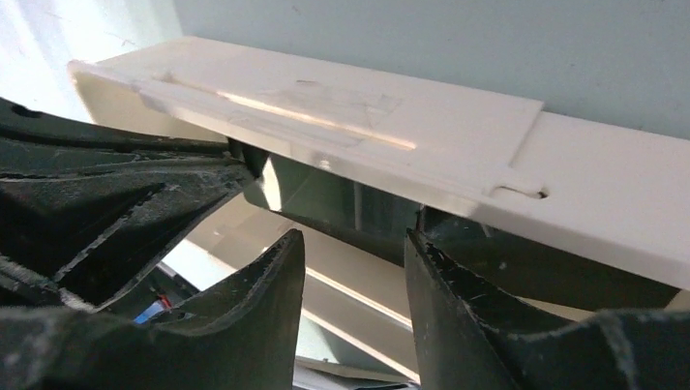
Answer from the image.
Distance of the surface at (643, 225) from the lens, in centimetres? Format: JSON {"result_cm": 8.3}
how far away is the surface at (263, 38) from the camera in this shot
I need it in centimetres. Format: JSON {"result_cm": 19.2}
what depth is the surface at (471, 76) at
I need it in centimetres. Format: JSON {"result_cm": 14.2}
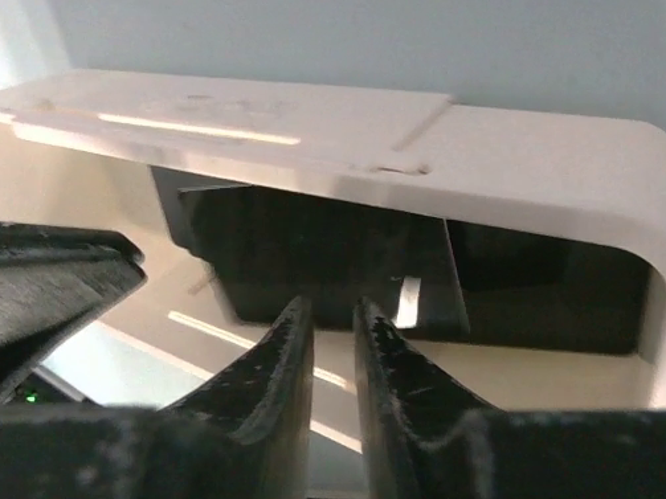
Distance of the surface at (159, 230) from the lens, in centimetres? Format: JSON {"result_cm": 28.5}
how far away is the surface at (318, 121) from the camera in this shot
I need it in centimetres. Format: JSON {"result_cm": 15.5}
what depth is the surface at (446, 56) at
I need it in centimetres. Format: JSON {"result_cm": 15.8}
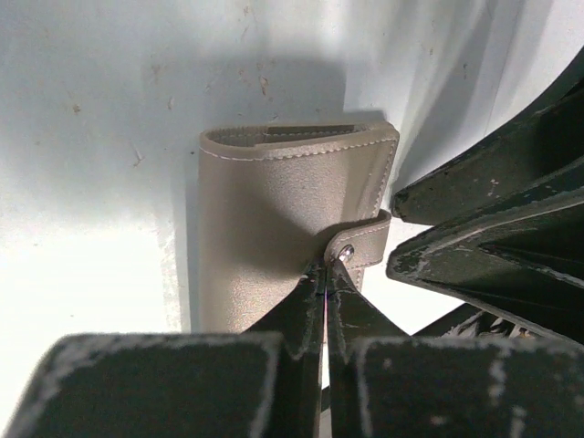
Distance of the surface at (26, 290) from the lens, in centimetres? Format: JSON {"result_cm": 11.7}
how far away is the surface at (143, 300) from the camera in this shot
I need it in centimetres. Format: JSON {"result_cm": 13.9}
what depth is the surface at (210, 213) at
I need it in centimetres. Format: JSON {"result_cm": 12.5}
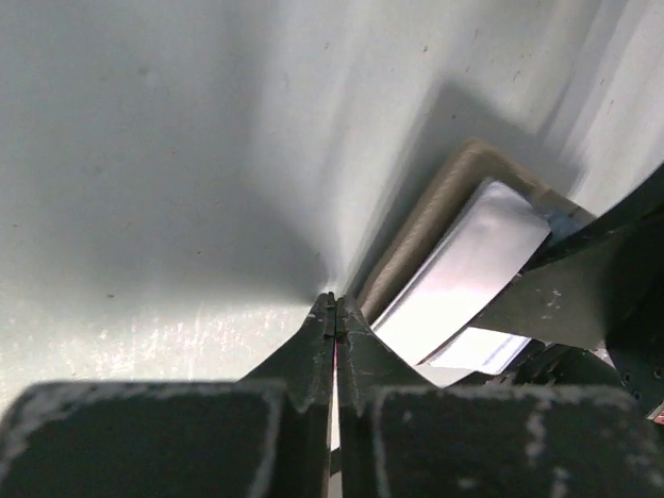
Distance of the surface at (414, 444) from the lens, in centimetres? Format: JSON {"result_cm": 3.2}
how far away is the surface at (27, 73) from the camera in this shot
I need it in centimetres. Format: JSON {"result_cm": 7.1}
what depth is the surface at (580, 226) at
I need it in centimetres. Format: JSON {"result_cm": 20.2}
